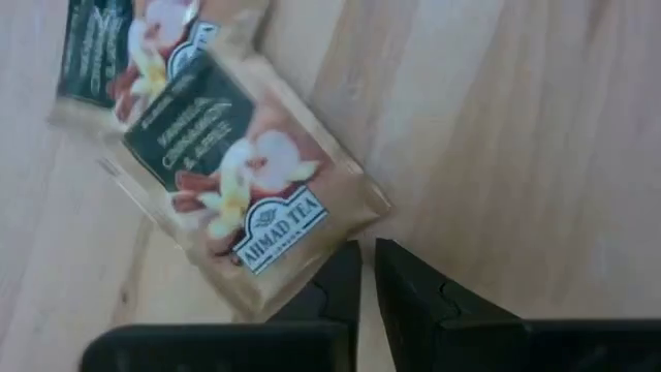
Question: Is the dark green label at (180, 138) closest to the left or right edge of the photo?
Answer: left

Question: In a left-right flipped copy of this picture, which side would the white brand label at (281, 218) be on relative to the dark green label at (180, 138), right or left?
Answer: left

